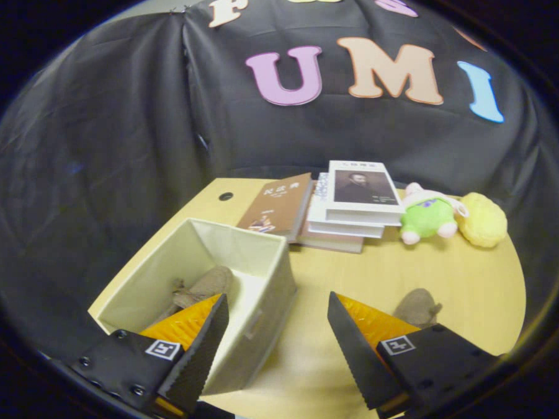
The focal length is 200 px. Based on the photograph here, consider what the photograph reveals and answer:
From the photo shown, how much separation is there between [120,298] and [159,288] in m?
0.08

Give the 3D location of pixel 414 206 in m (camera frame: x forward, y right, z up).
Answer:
(0.399, 0.312, 0.012)

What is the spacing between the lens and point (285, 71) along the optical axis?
2.072 feet

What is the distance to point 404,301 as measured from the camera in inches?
10.07

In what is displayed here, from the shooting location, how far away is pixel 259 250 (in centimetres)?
30.4

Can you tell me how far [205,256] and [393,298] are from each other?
39.2 centimetres

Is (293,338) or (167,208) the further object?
(167,208)

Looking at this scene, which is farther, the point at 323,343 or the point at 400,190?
the point at 400,190

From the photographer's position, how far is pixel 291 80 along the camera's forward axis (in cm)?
65.4

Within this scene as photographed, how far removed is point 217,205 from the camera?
0.70 m

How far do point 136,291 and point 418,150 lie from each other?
94.9 cm

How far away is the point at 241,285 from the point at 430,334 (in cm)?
37.0

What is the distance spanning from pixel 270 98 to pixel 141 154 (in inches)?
23.87

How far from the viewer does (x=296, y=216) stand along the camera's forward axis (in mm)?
441

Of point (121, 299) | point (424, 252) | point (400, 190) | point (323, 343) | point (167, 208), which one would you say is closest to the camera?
point (121, 299)

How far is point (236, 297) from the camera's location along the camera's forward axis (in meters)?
0.36

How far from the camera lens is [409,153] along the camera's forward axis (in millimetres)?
651

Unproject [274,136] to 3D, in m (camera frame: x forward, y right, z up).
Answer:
(0.843, -0.022, 0.368)

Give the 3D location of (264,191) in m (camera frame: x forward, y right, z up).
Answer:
(0.643, -0.047, 0.065)

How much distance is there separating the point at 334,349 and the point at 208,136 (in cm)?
103.8

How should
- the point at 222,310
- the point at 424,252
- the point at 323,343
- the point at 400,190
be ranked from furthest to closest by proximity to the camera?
the point at 400,190
the point at 424,252
the point at 323,343
the point at 222,310

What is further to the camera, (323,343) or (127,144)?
(127,144)

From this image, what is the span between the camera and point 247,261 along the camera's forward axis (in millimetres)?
353
